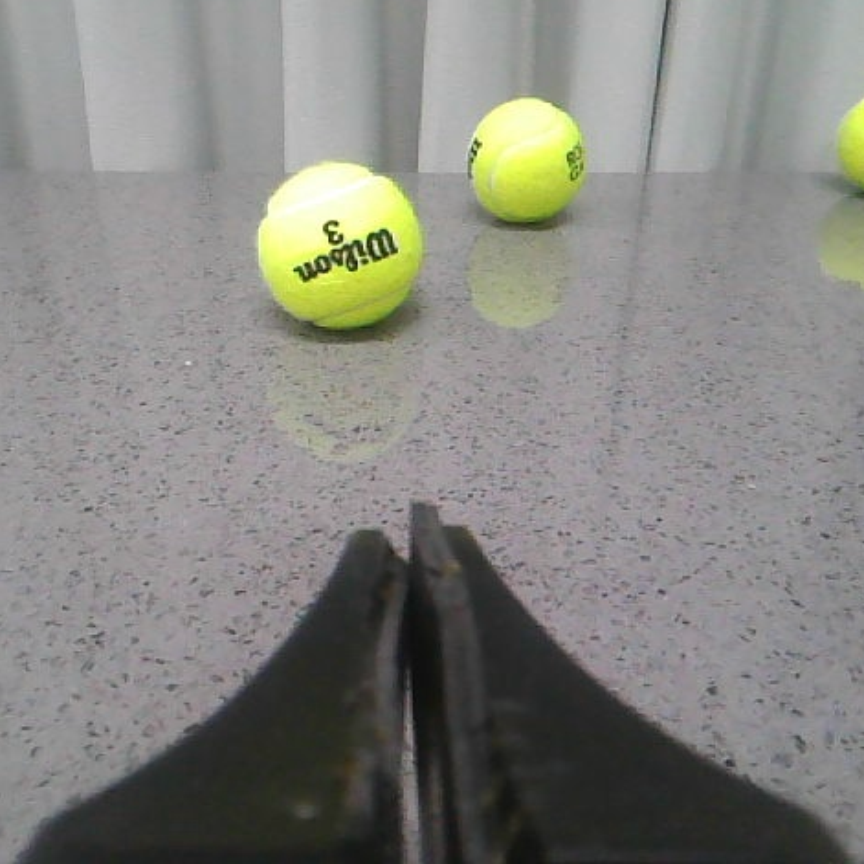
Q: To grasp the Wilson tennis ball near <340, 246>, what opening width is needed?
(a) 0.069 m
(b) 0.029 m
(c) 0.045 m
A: (a) 0.069 m
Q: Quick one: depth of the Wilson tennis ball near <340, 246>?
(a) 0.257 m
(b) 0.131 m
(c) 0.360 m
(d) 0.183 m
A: (c) 0.360 m
